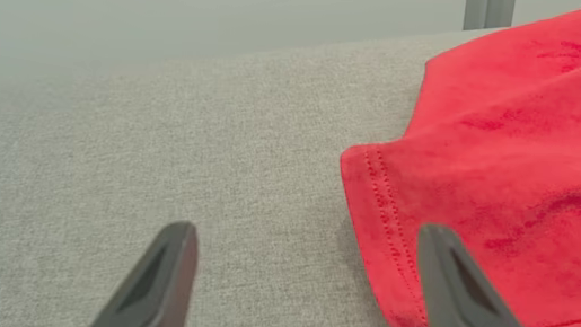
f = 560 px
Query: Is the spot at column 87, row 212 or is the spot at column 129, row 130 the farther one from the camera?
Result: The spot at column 129, row 130.
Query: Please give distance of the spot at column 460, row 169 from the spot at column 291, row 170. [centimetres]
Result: 10.3 centimetres.
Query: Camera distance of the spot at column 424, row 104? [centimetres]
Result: 29.5 centimetres.
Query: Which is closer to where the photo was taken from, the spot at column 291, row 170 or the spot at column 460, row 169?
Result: The spot at column 460, row 169.
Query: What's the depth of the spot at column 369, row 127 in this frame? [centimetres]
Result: 32.7 centimetres.
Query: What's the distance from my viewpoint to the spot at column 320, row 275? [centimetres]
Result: 23.1 centimetres.
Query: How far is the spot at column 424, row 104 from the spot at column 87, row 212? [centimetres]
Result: 18.6 centimetres.
